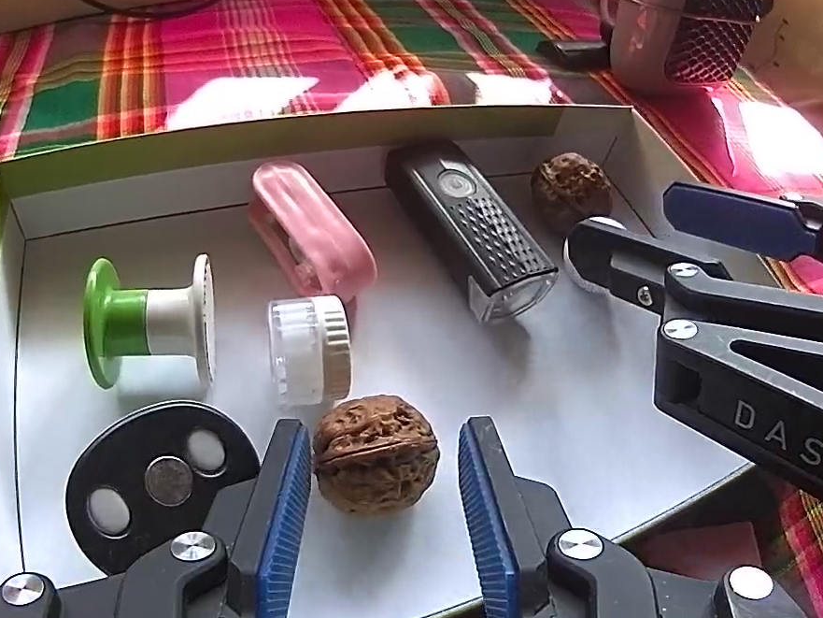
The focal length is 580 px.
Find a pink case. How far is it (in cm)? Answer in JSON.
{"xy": [306, 233], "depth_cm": 16.1}
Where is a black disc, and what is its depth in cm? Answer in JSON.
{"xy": [150, 478], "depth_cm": 10.7}
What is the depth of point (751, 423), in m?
0.087
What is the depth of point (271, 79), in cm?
25.2
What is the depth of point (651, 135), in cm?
21.1
